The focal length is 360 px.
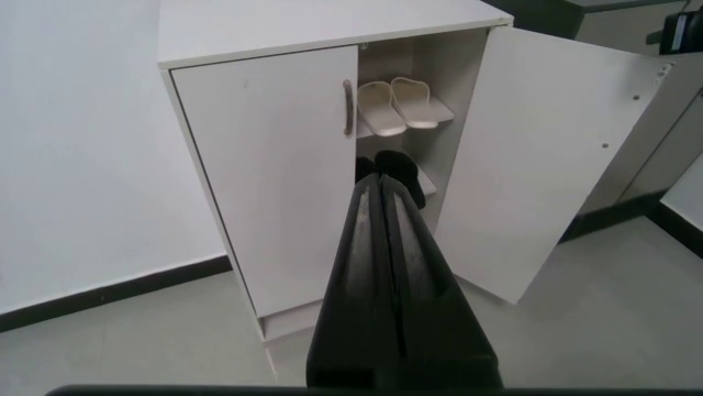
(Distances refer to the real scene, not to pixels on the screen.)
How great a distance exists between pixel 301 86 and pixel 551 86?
0.34m

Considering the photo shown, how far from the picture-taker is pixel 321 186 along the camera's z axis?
1.846 feet

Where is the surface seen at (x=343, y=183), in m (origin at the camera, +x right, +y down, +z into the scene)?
(-0.011, -0.031, 0.575)

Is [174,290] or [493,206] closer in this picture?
[493,206]

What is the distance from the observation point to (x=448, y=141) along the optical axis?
2.255 ft

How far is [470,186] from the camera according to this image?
67.0cm

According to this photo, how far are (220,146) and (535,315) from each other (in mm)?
881

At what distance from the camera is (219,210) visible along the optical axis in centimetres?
51.4

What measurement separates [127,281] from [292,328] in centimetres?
42.8

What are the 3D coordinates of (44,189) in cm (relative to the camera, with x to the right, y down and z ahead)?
(-57.2, -2.4, 66.8)

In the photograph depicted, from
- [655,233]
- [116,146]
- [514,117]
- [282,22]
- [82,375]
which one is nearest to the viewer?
[282,22]

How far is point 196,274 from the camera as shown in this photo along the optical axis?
94.7 cm

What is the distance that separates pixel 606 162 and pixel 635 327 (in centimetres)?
66.6

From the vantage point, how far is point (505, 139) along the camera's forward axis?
576 millimetres

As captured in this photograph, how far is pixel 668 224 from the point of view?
3.803ft

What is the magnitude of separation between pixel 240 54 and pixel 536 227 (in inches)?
21.90

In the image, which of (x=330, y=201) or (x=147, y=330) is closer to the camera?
(x=330, y=201)

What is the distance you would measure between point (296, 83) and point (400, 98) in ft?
0.91

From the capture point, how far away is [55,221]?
719 millimetres

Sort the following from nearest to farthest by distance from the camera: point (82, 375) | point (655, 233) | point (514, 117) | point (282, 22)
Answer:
point (282, 22) → point (514, 117) → point (82, 375) → point (655, 233)

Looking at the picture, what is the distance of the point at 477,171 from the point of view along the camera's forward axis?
0.64 meters

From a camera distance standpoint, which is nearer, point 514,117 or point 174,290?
point 514,117

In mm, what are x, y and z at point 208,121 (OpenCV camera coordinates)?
(-166, -95, 420)
